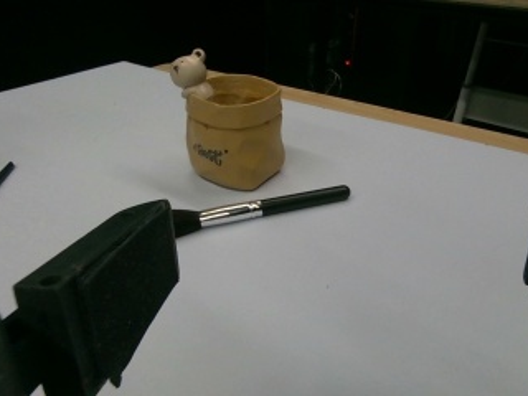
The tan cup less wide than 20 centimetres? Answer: Yes.
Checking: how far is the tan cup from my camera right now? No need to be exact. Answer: ~26 centimetres.
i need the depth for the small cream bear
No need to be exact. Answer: ~26 centimetres.
